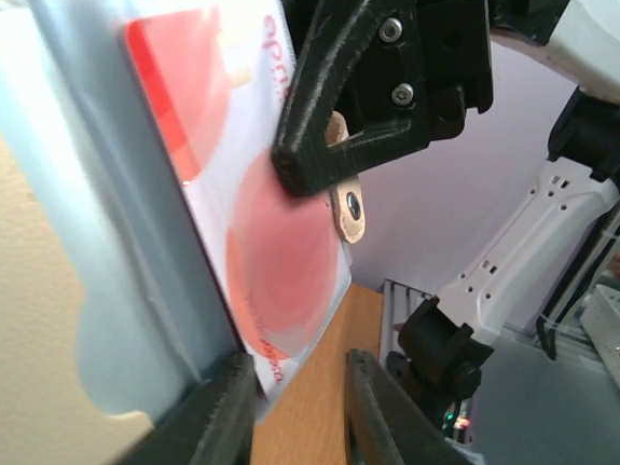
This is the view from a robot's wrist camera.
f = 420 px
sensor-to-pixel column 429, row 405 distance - 47.4 cm
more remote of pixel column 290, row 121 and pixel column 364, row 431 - Pixel column 290, row 121
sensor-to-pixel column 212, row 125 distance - 7.9 cm
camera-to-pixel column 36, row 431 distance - 5.9 cm
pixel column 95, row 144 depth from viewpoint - 6.4 cm
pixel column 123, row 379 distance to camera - 6.9 cm
